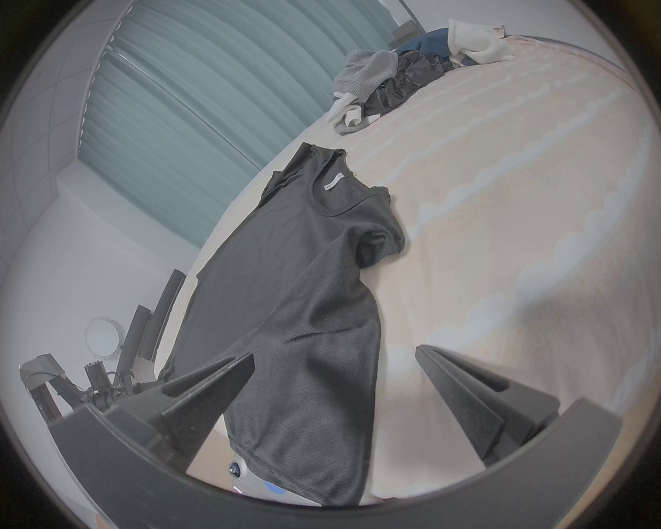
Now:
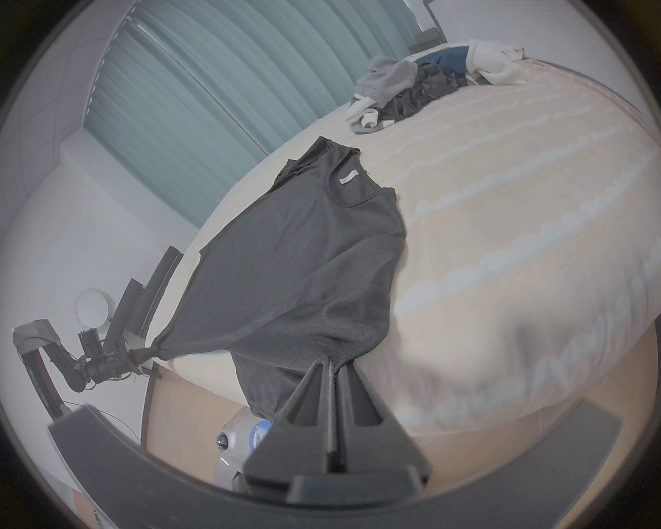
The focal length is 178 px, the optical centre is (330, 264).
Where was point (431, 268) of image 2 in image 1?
[445, 297]
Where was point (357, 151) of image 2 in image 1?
[342, 152]
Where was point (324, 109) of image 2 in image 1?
[311, 117]
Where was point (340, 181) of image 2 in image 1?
[324, 187]
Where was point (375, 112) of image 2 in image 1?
[358, 107]
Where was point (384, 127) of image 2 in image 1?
[370, 123]
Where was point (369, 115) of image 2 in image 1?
[352, 113]
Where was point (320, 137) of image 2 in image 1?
[303, 144]
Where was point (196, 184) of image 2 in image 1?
[193, 206]
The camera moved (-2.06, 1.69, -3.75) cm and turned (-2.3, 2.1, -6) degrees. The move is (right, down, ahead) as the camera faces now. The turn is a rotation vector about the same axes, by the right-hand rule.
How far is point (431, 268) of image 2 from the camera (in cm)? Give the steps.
Same point in image 1: (445, 297)
Lens distortion: too large to triangulate
Depth ≈ 12.4 cm
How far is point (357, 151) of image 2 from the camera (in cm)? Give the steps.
Same point in image 1: (342, 152)
Lens distortion: too large to triangulate
Depth ≈ 30.2 cm
